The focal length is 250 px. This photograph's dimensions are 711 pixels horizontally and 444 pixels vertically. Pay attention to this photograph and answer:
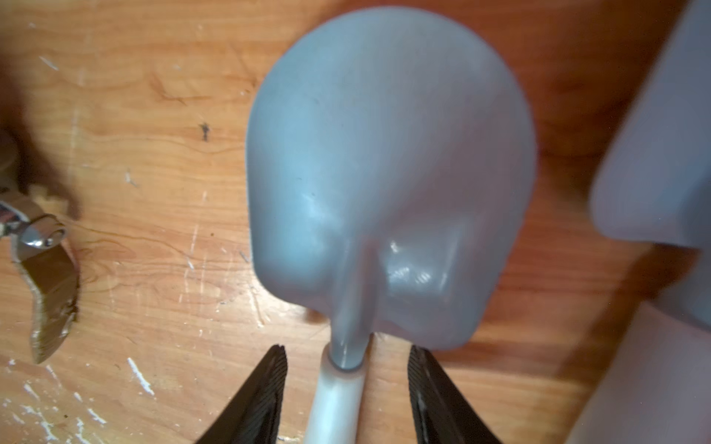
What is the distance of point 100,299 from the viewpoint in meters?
0.14

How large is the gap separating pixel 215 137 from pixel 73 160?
8.1 cm

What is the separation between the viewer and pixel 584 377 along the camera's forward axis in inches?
3.20

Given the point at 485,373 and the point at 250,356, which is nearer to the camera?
the point at 485,373

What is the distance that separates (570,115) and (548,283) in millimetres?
45

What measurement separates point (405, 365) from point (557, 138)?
0.288ft

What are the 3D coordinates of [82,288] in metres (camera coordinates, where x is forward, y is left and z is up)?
(0.144, 0.154, -0.039)

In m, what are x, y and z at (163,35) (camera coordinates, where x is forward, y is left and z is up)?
(0.083, 0.062, 0.057)

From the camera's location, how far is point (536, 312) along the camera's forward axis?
79 millimetres

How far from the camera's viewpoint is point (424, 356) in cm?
8.4

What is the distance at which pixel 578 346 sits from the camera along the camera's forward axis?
0.08 m

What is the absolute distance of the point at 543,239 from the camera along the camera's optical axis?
0.236 ft

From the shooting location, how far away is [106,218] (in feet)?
0.39

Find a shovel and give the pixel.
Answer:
[384, 173]

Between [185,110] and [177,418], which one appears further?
[177,418]

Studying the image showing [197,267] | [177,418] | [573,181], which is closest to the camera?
[573,181]

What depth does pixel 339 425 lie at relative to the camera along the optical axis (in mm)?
105

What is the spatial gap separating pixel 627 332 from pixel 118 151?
0.621 feet
